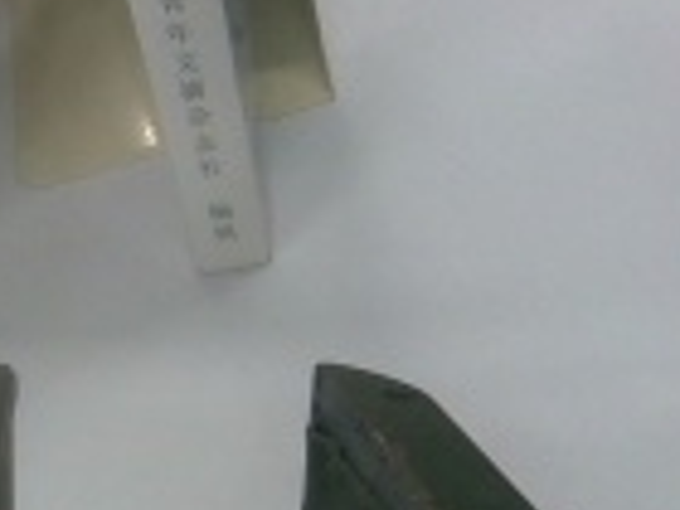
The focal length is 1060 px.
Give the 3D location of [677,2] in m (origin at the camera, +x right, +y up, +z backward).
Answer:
(0.076, 0.058, -0.286)

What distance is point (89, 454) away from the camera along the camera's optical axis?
0.211 m

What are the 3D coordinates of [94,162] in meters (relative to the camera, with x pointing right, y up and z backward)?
(-0.065, 0.025, -0.279)

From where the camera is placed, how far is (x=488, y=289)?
0.750 ft

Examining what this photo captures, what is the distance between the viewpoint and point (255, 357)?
0.224m

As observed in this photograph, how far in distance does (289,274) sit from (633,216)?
2.74 inches

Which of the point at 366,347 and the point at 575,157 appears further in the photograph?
the point at 575,157

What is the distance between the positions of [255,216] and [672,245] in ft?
0.268

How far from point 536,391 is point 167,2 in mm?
99

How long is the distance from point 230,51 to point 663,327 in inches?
3.76

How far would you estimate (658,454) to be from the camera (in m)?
0.197

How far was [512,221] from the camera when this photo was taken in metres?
0.242

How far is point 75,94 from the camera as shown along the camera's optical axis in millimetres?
302

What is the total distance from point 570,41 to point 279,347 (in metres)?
0.111

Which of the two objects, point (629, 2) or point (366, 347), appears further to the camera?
point (629, 2)

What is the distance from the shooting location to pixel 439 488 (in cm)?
8.1

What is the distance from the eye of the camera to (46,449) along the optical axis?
213mm

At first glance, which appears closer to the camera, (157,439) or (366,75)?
(157,439)

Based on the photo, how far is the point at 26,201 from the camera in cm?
27.2

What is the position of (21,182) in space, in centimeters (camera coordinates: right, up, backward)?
(-8.5, 2.1, -27.8)

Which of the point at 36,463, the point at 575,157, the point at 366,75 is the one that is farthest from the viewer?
the point at 366,75

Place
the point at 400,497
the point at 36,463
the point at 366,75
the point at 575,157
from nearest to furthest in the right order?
the point at 400,497 → the point at 36,463 → the point at 575,157 → the point at 366,75
